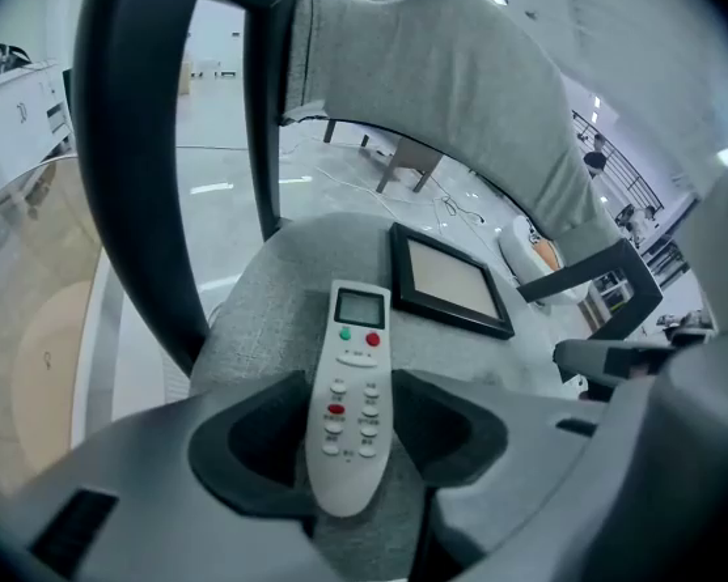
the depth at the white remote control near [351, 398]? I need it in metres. 0.091 metres from the camera.
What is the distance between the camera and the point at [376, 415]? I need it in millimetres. 87 millimetres.
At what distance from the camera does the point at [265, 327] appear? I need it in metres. 0.118 metres, roughly.
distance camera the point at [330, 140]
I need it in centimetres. About 137.7 centimetres.
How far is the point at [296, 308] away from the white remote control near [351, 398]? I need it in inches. roughly 2.8 inches
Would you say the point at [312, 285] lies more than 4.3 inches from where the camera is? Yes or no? yes
